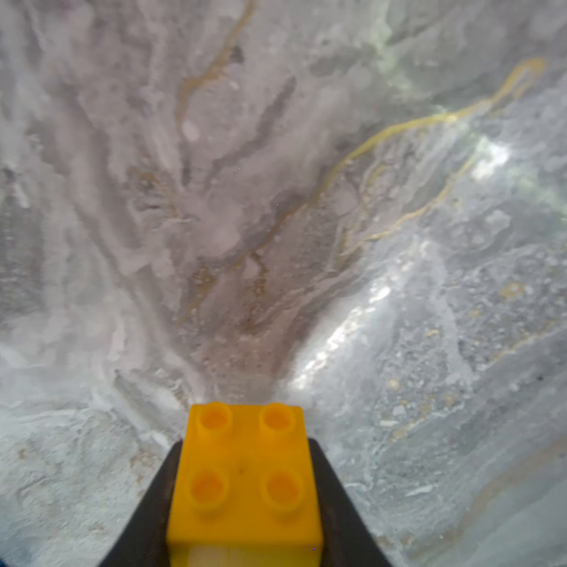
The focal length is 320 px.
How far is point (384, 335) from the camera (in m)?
0.106
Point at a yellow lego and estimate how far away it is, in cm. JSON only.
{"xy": [243, 511], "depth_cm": 6.5}
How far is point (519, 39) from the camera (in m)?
0.070
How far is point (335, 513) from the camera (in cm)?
6.6
